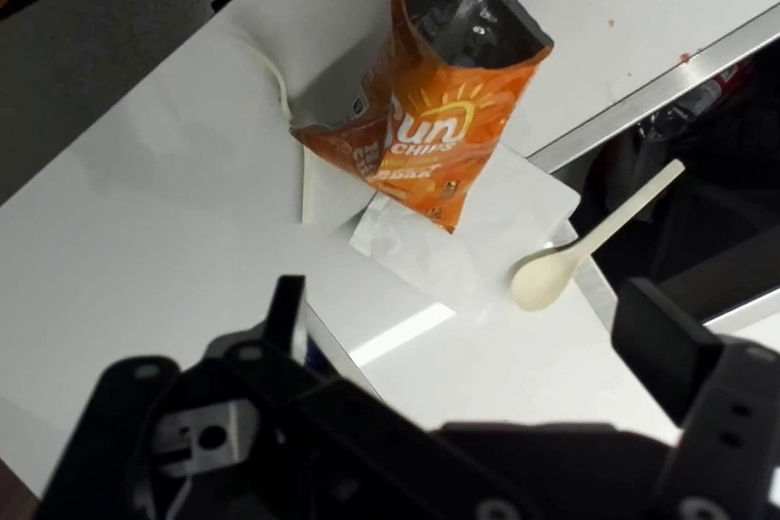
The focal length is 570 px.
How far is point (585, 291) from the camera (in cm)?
41.7
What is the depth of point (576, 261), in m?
0.41
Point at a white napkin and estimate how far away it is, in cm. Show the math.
Location: (456, 264)
Edges: (418, 289), (508, 150)
Size in pixels = √((508 - 418)² + (289 - 150)²) = 166 px
Actual size ≈ 12.1 cm
Depth = focal length × actual size / size in pixels = 570 × 12.1 / 166 = 41.5 cm
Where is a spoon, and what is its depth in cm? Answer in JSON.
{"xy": [543, 274], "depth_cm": 41.2}
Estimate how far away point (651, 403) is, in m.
0.44
